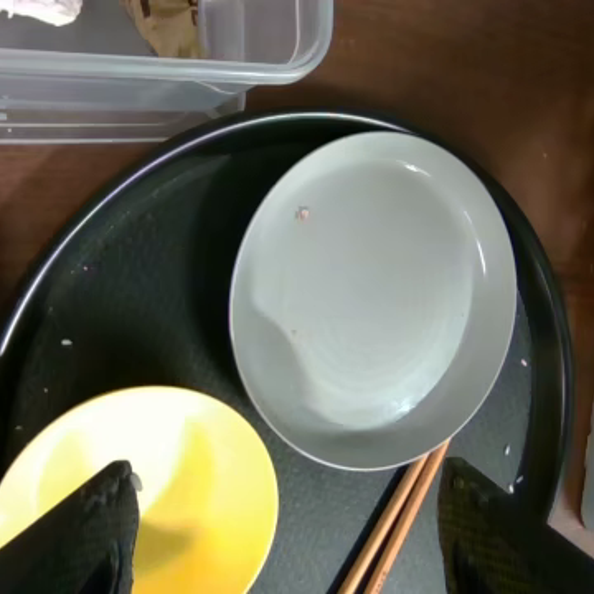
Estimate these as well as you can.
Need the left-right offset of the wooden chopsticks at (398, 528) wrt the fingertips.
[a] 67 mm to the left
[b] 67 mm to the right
b
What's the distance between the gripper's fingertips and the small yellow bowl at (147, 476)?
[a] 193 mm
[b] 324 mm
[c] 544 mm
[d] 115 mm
a
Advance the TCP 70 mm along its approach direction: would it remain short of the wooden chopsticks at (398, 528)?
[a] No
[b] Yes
b
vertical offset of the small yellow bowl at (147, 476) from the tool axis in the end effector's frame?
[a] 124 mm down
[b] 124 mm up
a
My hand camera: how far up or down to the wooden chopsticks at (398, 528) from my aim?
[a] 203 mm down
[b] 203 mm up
a
